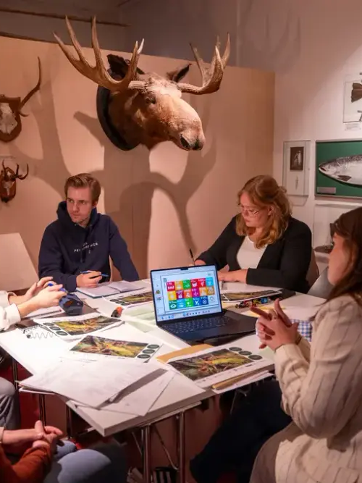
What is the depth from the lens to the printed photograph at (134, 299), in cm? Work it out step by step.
Edges: (109, 301), (152, 294)
True size parallel to the image plane ≈ 20.4 cm
Size in pixels = sqrt((152 - 109)^2 + (301 - 294)^2) = 44 px
Focal length ≈ 500 px
Distance = focal length * true size / size in pixels = 500 * 20.4 / 44 = 231.8 cm
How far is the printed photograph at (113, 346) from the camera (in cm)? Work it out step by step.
Edges: (70, 350), (148, 344)
True size parallel to the image plane ≈ 27.6 cm
Size in pixels = sqrt((148 - 70)^2 + (350 - 344)^2) = 78 px
Distance = focal length * true size / size in pixels = 500 * 27.6 / 78 = 176.9 cm
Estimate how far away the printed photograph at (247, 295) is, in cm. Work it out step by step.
Edges: (220, 298), (281, 293)
True size parallel to the image plane ≈ 29.7 cm
Size in pixels = sqrt((281 - 220)^2 + (298 - 293)^2) = 61 px
Distance = focal length * true size / size in pixels = 500 * 29.7 / 61 = 243.4 cm
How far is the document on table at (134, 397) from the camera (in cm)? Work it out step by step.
Edges: (108, 411), (173, 371)
True size parallel to the image plane ≈ 21.5 cm
Size in pixels = sqrt((173 - 108)^2 + (411 - 371)^2) = 76 px
Distance = focal length * true size / size in pixels = 500 * 21.5 / 76 = 141.4 cm
